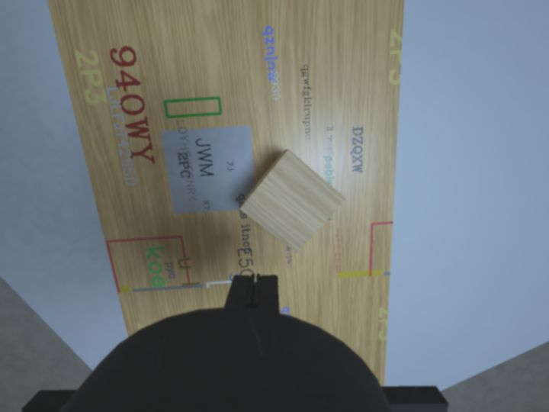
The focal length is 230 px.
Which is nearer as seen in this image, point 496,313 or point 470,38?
point 470,38

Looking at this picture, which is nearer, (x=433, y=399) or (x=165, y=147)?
(x=433, y=399)

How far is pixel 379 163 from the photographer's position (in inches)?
8.20

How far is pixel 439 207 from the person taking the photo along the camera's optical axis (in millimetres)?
219

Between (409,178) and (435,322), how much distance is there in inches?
6.29

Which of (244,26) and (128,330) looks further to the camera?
(128,330)

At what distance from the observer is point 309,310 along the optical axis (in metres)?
0.24

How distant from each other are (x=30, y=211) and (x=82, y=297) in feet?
0.31

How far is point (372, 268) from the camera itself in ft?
0.76

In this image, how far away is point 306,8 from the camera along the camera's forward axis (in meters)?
0.18

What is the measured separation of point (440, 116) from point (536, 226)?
14.8cm

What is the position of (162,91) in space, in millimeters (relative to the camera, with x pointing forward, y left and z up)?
(192, 92, 95)

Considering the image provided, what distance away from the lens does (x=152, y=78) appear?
0.624 ft

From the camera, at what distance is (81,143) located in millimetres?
201

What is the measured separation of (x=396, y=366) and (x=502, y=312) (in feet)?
0.41

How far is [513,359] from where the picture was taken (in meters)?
1.11

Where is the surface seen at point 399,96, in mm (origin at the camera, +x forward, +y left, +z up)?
(196, -105, 92)

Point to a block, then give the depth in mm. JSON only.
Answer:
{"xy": [291, 201], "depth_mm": 164}
